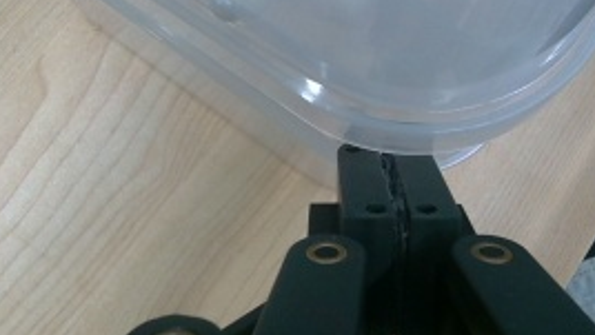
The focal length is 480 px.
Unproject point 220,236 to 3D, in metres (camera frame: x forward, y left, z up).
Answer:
(0.218, 0.034, -0.031)

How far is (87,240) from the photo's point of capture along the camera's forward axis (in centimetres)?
21.8

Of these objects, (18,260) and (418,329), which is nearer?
(418,329)

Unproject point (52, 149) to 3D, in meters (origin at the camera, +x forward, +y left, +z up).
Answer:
(0.223, 0.107, 0.008)

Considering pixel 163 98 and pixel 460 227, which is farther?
pixel 163 98

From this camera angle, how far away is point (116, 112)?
226 millimetres

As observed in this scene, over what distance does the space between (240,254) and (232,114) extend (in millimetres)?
63

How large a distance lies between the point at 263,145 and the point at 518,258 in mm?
161

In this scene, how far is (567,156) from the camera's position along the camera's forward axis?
22.3 cm

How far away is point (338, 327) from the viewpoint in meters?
0.061

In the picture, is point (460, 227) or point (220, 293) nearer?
point (460, 227)

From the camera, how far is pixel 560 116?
0.740 feet

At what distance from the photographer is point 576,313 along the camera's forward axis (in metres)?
0.059

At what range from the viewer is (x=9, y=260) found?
21.7cm

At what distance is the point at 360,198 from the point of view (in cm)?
9.1

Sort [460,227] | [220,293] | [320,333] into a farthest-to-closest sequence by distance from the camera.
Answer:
[220,293] > [460,227] > [320,333]

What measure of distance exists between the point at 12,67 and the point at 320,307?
21.8 centimetres

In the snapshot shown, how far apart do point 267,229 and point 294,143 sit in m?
0.041

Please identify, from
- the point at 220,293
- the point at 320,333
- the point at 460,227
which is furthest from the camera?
the point at 220,293

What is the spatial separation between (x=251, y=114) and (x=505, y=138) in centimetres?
12.0

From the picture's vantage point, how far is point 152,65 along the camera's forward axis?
228 mm

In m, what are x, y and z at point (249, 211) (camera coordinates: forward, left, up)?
(0.219, 0.021, -0.020)
